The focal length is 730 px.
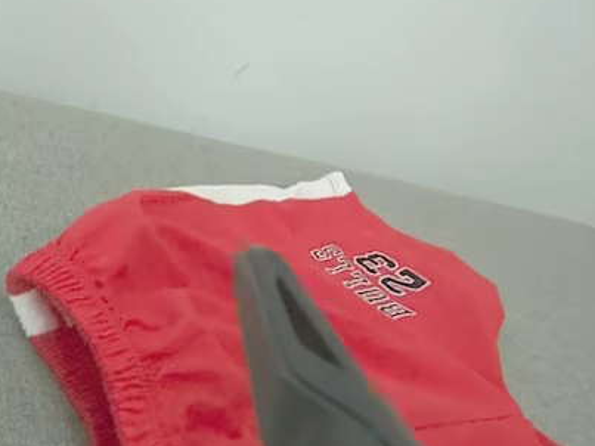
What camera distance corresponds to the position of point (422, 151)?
0.801 meters

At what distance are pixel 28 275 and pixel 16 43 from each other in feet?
1.224

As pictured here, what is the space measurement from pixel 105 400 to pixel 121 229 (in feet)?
0.215

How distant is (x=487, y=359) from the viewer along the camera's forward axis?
15.02 inches

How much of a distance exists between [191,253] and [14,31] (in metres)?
0.320

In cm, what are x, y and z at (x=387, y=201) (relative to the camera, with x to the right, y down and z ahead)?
(5.9, -1.5, 54.4)

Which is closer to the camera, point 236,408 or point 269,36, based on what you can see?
point 236,408

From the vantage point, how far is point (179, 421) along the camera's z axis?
0.748 feet

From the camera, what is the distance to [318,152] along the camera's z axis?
0.743 metres

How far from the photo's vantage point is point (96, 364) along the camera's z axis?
0.240 meters

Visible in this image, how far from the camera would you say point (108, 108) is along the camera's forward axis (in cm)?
61.2

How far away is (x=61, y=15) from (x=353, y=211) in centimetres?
27.5

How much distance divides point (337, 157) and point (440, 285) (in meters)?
0.350

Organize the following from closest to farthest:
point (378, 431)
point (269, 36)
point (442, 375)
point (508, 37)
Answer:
point (378, 431) < point (442, 375) < point (269, 36) < point (508, 37)

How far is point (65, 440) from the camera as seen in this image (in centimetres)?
22.4

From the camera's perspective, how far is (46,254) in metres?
0.236

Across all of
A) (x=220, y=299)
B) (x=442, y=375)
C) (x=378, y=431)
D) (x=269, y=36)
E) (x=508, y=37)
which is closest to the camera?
(x=378, y=431)

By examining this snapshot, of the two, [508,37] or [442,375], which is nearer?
[442,375]

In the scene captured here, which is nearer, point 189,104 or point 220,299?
point 220,299

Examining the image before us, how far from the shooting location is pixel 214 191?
39.5 cm

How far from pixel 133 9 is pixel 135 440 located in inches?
17.16

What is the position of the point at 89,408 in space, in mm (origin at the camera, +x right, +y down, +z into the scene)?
(-67, 61, 232)

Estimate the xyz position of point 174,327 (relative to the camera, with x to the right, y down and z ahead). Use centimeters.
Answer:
(-4.1, 3.6, 24.8)
